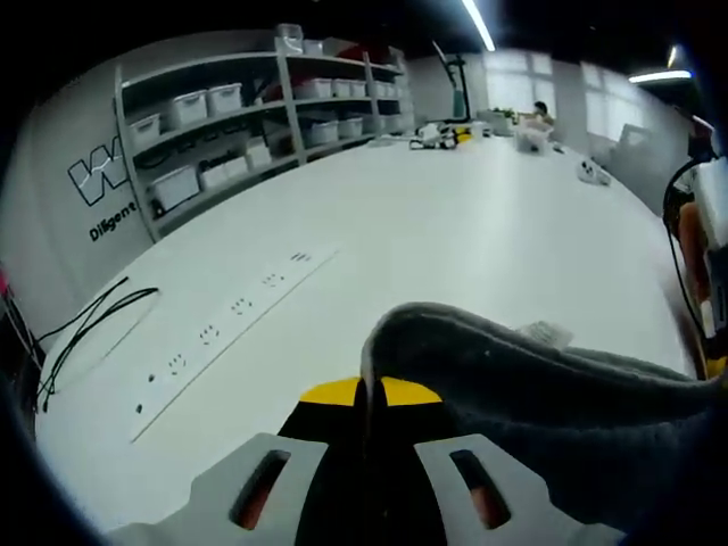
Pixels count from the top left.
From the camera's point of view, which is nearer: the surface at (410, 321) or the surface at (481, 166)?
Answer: The surface at (410, 321)
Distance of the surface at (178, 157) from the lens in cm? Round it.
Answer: Approx. 154 cm
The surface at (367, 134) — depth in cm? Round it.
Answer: Approx. 303 cm
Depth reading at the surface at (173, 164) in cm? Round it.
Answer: Approx. 153 cm
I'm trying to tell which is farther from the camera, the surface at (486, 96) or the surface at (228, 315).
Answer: The surface at (486, 96)
